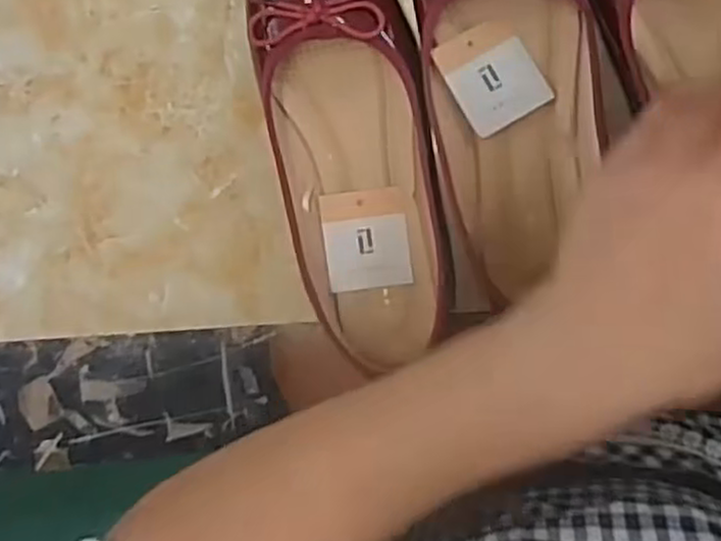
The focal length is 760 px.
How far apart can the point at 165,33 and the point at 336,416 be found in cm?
22.6

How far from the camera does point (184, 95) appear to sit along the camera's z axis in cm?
41.5

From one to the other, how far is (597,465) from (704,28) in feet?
0.744

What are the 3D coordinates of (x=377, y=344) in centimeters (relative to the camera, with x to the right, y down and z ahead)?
(0.9, 3.6, 41.0)

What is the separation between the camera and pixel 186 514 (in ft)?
1.126

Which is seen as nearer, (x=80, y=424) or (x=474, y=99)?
(x=474, y=99)

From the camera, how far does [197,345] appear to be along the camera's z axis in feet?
1.497

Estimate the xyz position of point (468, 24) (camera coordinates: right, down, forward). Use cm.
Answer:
(5.5, -12.6, 37.4)

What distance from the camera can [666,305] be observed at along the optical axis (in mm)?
281

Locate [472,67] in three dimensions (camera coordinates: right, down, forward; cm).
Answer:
(5.7, -10.3, 37.2)

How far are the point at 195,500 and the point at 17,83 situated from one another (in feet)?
0.822

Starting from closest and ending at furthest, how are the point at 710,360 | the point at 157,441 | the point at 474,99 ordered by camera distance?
the point at 710,360, the point at 474,99, the point at 157,441

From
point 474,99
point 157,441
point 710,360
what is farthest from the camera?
point 157,441

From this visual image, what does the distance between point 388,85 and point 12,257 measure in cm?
24.4

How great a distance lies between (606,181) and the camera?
306mm

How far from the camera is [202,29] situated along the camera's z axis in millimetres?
404

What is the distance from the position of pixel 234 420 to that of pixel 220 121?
17.5 centimetres

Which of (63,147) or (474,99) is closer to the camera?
(474,99)

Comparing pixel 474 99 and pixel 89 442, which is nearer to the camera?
pixel 474 99

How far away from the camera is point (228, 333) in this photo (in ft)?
1.489

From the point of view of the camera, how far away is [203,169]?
16.59 inches

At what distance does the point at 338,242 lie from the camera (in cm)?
40.3
